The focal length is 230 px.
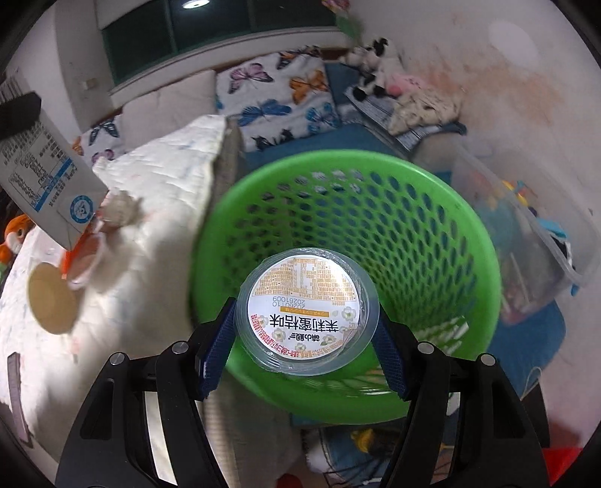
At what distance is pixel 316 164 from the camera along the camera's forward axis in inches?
10.22

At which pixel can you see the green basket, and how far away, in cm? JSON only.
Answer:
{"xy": [375, 209], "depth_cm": 29.9}

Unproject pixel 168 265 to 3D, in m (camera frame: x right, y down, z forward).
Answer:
(-0.121, 0.021, 0.184)

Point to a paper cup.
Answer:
[50, 300]

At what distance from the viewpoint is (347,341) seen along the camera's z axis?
0.318ft

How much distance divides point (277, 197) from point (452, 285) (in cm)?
22.0

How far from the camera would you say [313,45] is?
33.44 inches

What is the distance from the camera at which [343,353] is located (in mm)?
94

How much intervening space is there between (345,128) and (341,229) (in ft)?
3.114

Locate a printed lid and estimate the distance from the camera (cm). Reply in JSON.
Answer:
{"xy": [305, 315], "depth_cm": 10.4}

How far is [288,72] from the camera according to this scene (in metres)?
0.879

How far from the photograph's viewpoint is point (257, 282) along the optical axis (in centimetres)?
11.3

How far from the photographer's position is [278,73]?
87.4 centimetres

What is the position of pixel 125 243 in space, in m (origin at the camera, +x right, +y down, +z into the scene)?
(-0.207, 0.000, 0.214)

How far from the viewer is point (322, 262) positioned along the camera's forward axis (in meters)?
0.118

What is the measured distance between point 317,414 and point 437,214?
23.3 centimetres

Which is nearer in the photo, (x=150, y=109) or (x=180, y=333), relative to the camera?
(x=180, y=333)

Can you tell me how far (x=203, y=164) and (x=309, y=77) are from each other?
93.9cm

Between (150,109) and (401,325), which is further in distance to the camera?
(150,109)

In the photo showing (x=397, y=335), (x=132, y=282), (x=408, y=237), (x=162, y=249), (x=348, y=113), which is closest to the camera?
(x=397, y=335)

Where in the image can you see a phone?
(15, 397)
